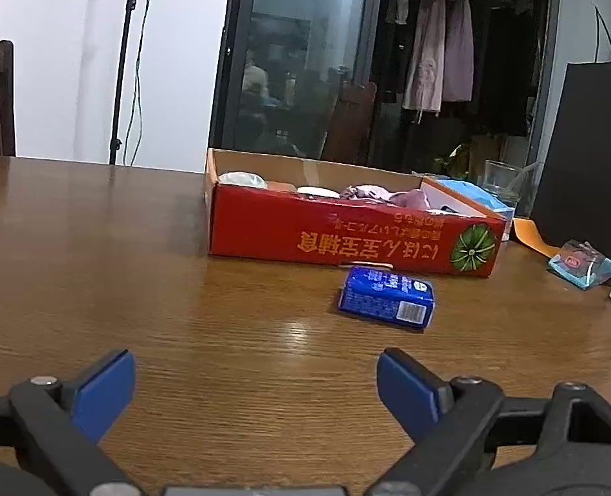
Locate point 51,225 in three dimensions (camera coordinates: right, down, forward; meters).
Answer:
(-0.263, -0.023, 0.452)

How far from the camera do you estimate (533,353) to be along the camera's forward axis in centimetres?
36.6

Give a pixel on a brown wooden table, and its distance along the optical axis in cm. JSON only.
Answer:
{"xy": [3, 273], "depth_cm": 33.3}

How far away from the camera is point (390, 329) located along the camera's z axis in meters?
0.372

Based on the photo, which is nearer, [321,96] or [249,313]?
[249,313]

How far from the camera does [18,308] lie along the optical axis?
29.2 cm

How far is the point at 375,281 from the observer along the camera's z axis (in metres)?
0.387

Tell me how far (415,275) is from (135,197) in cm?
36.1

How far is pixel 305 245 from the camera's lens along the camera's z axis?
0.465 meters

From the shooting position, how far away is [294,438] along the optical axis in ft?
0.772

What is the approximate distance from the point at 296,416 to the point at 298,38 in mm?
2086

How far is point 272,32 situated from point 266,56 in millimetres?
118

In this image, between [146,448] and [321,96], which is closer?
[146,448]

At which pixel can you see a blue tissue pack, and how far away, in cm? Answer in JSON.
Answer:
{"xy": [386, 295], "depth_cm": 37.3}

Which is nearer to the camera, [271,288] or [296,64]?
[271,288]

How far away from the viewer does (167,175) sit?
0.738 meters

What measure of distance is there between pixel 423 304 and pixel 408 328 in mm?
24

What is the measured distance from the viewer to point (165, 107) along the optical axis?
6.220 ft

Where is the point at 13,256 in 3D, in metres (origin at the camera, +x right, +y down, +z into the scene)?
(-0.253, 0.008, 0.364)
